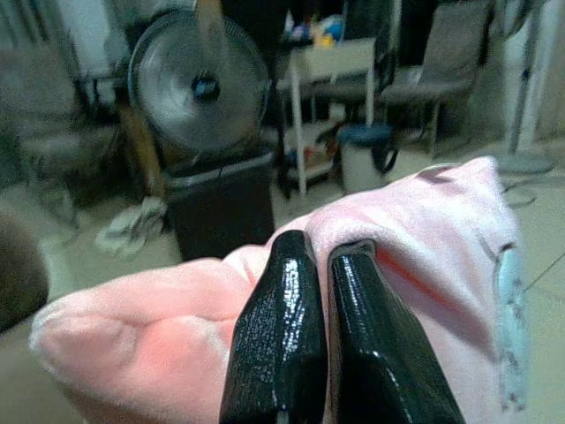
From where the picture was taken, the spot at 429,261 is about 114 mm away.
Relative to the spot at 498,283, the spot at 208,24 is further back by 1002 mm.
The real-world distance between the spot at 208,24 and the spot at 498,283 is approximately 1217 mm.
